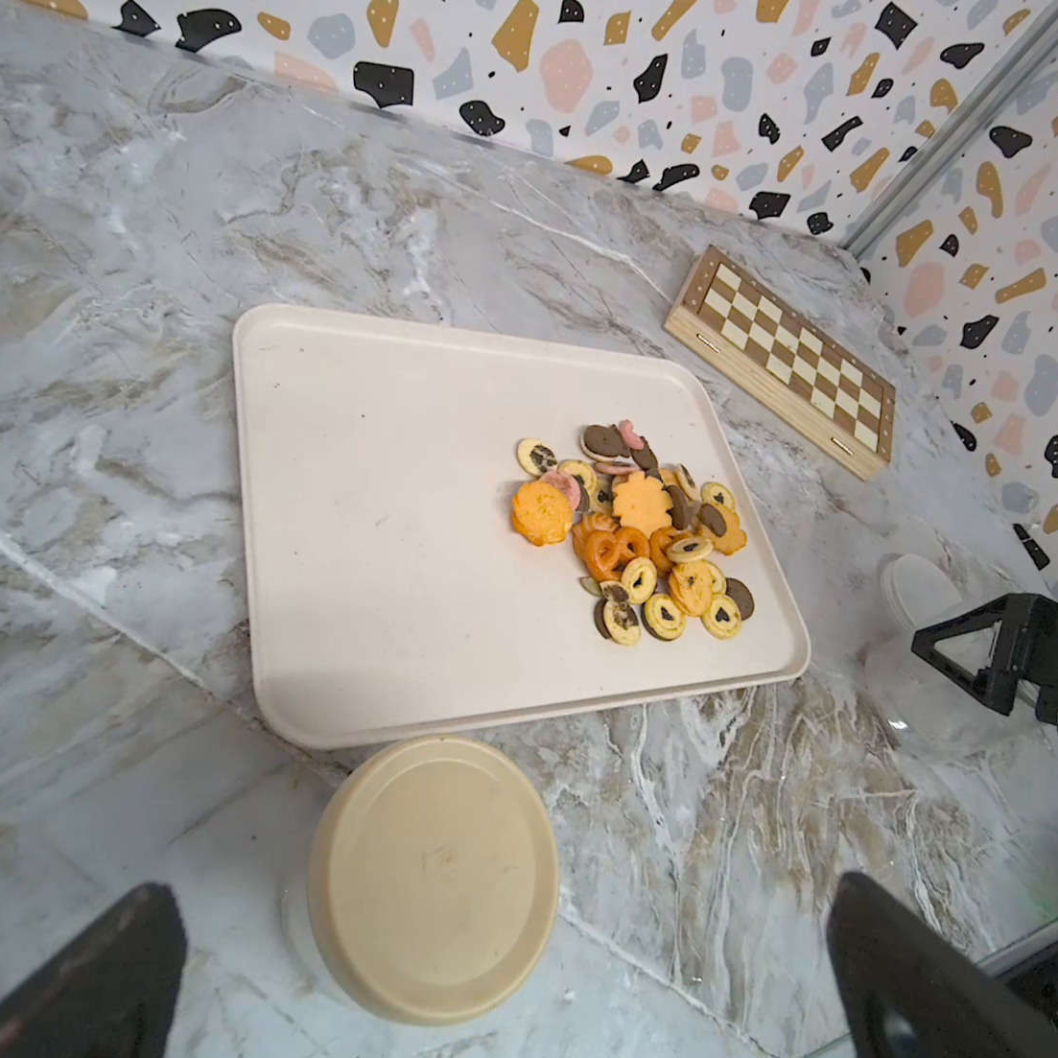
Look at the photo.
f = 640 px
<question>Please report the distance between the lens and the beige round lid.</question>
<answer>8.0 inches.</answer>
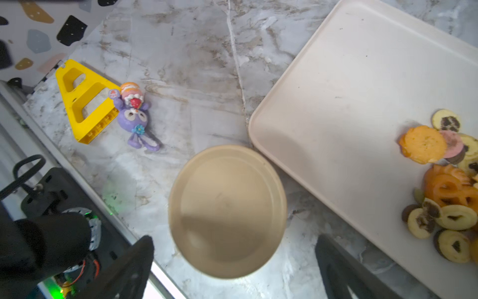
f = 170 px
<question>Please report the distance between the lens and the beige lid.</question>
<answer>4.3 inches.</answer>
